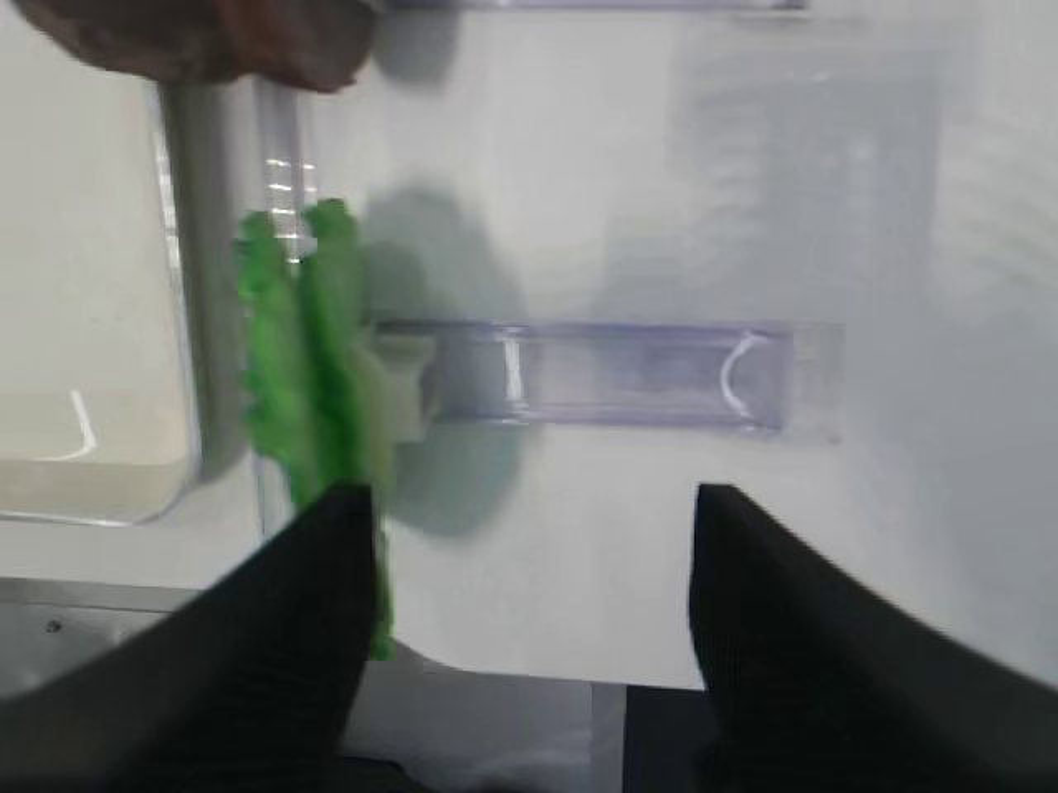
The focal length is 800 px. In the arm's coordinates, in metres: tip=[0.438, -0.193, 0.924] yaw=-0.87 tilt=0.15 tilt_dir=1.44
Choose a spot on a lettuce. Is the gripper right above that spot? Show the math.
Lettuce: pixel (313, 397)
Spot straight below the gripper: (574, 333)
Error right in the picture ≈ -0.055 m
Error up in the picture ≈ 0.003 m
Picture right, in the arm's axes = (cos(yaw), sin(yaw)) = (cos(-0.87), sin(-0.87)) = (0.645, -0.764)
Picture up, in the arm's axes = (-sin(yaw), cos(yaw)) = (0.764, 0.645)
Move = error right * picture right + error up * picture up = -0.055 * (0.645, -0.764) + 0.003 * (0.764, 0.645) = (-0.033, 0.044) m
New position = tip + move = (0.438, -0.193) + (-0.033, 0.044) = (0.405, -0.149) m
Length of the move = sqrt((-0.033)^2 + 0.044^2) = 0.055 m
Lined up (within 0.02 m)? 0.055 >= 0.02, so no
